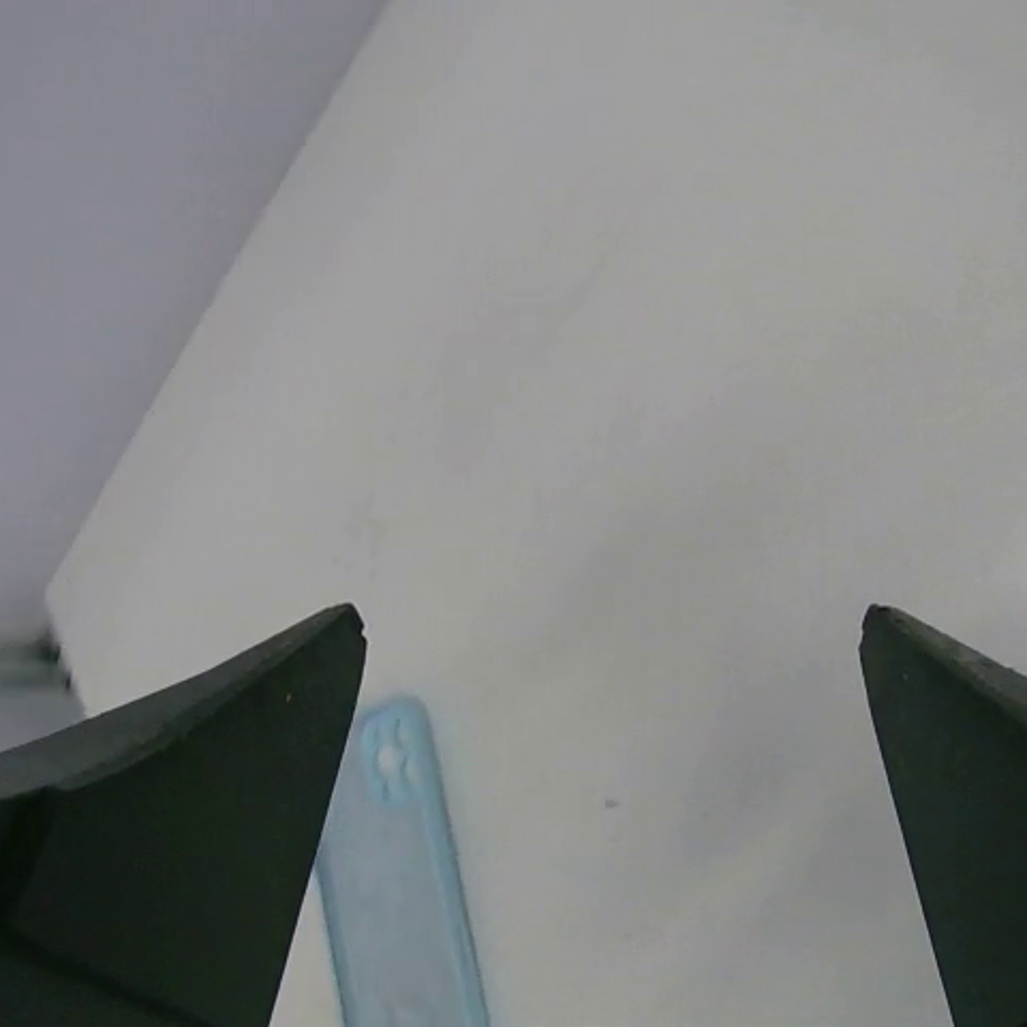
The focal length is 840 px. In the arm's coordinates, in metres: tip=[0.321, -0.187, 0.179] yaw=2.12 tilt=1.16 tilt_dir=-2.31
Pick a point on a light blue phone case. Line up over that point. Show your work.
Light blue phone case: at (403, 951)
Going straight down, the gripper lands at: (889, 652)
Error right in the image ~ -0.225 m
Error up in the image ~ -0.130 m
Image right, in the arm's axes = (cos(yaw), sin(yaw)) = (cos(2.12), sin(2.12)) = (-0.522, 0.853)
Image up, in the arm's axes = (-sin(yaw), cos(yaw)) = (-0.853, -0.522)
Move = error right * image right + error up * image up = -0.225 * (-0.522, 0.853) + (-0.130) * (-0.853, -0.522) = (0.228, -0.124) m
Target = tip + move = (0.321, -0.187) + (0.228, -0.124) = (0.549, -0.311) m
Distance to move = sqrt(0.228**2 + (-0.124)**2) = 0.260 m
Lined up already (within 0.02 m)? 0.260 >= 0.02, so no
